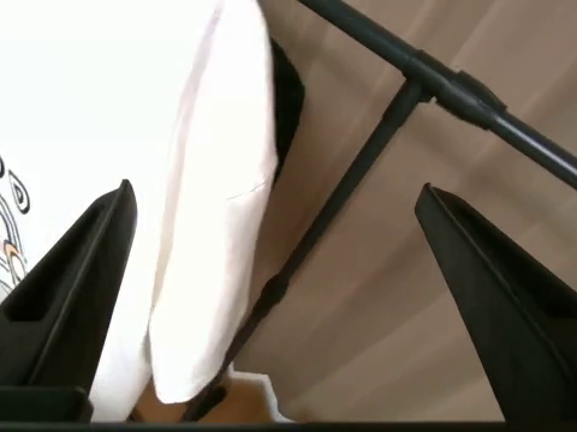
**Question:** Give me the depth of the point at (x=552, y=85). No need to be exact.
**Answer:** 49 cm

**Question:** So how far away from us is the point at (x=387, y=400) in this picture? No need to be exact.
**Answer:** 87 cm

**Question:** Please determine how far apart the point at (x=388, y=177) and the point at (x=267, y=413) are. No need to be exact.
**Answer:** 88 cm

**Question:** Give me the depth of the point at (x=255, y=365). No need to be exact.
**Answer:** 115 cm

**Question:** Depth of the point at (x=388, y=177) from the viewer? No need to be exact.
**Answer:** 67 cm

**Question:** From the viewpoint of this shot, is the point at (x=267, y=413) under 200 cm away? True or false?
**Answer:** True

